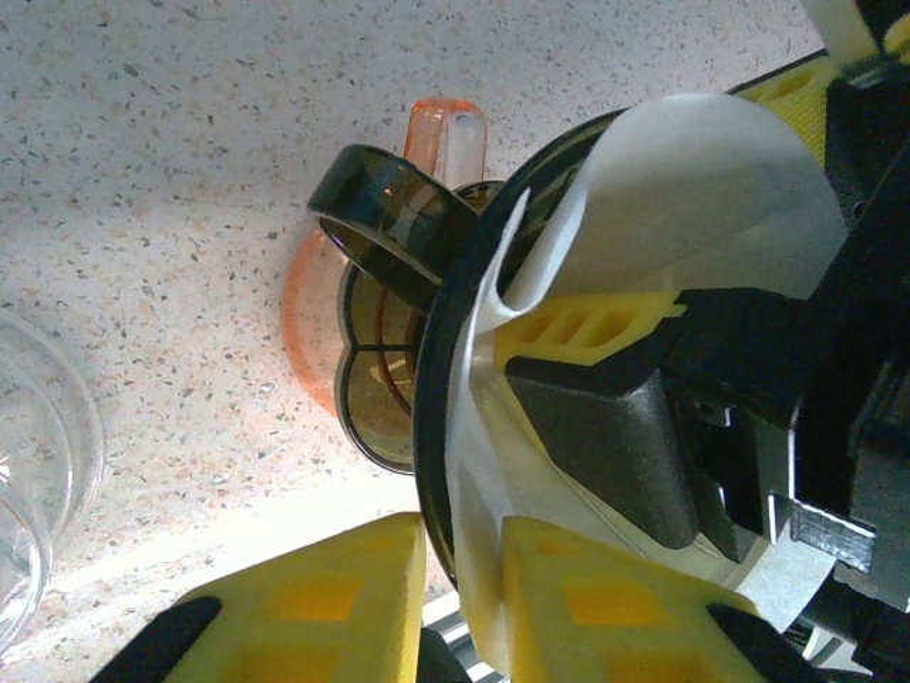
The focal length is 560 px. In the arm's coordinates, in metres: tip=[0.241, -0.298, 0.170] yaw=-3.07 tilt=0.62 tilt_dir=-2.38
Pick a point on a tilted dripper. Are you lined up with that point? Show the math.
Tilted dripper: at (477, 285)
Spot straight below the gripper: (462, 544)
Gap right in the image ≈ 0.000 m
Gap up in the image ≈ 0.043 m
Image right, in the arm's axes = (cos(yaw), sin(yaw)) = (cos(-3.07), sin(-3.07)) = (-0.997, -0.072)
Image up, in the arm's axes = (-sin(yaw), cos(yaw)) = (0.072, -0.997)
Move = gap right × image right + gap up × image up = 0.000 × (-0.997, -0.072) + 0.043 × (0.072, -0.997) = (0.003, -0.043) m
Target = tip + move = (0.241, -0.298) + (0.003, -0.043) = (0.244, -0.341) m
Distance to move = √(0.003² + (-0.043)²) = 0.043 m
Lined up (within 0.02 m)? 0.043 ≥ 0.02, so no
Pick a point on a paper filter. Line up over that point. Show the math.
Paper filter: at (711, 187)
Spot straight below the gripper: (462, 544)
Gap right in the image ≈ 0.050 m
Gap up in the image ≈ 0.062 m
Image right, in the arm's axes = (cos(yaw), sin(yaw)) = (cos(-3.07), sin(-3.07)) = (-0.997, -0.072)
Image up, in the arm's axes = (-sin(yaw), cos(yaw)) = (0.072, -0.997)
Move = gap right × image right + gap up × image up = 0.050 × (-0.997, -0.072) + 0.062 × (0.072, -0.997) = (-0.045, -0.065) m
Target = tip + move = (0.241, -0.298) + (-0.045, -0.065) = (0.196, -0.363) m
Distance to move = √((-0.045)² + (-0.065)²) = 0.079 m
Lined up to begin with (within 0.02 m)? 0.079 ≥ 0.02, so no
